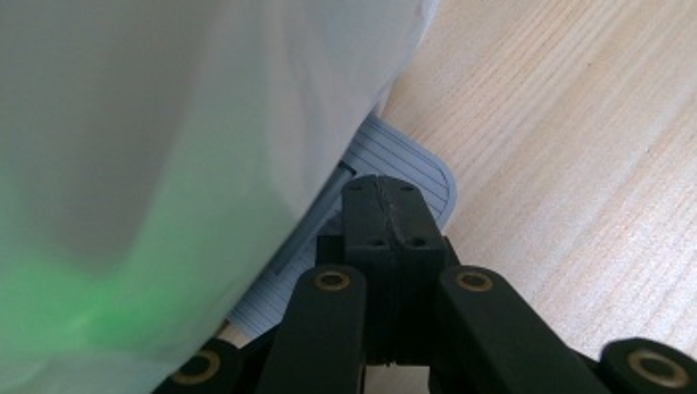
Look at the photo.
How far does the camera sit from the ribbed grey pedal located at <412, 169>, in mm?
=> I'd say 130mm.
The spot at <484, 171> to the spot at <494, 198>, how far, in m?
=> Approximately 0.009m.
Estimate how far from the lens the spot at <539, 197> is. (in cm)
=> It's about 12.2cm away.
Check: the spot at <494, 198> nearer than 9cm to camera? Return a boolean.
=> False
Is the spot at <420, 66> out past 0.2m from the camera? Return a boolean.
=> False
